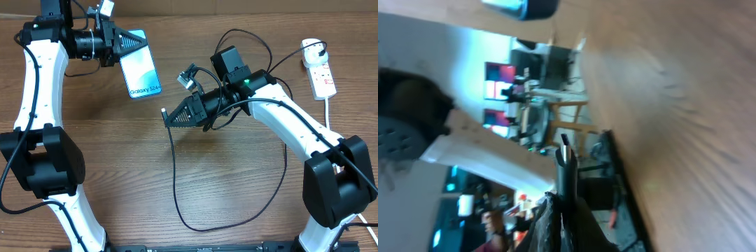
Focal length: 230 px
What vertical jog, in the gripper's own frame, puts the fingertips in line with the connector @ (565, 162)? Measure in metres. Answer in a sentence. Measured in the wrist cam image, the connector @ (565, 162)'s vertical distance from the end effector's aim line is 0.02 m up.
Along the viewing direction, how far away is the connector @ (565, 162)? Measure in metres. Answer in a sentence. From where the picture was taken, the connector @ (565, 162) is about 0.09 m away.
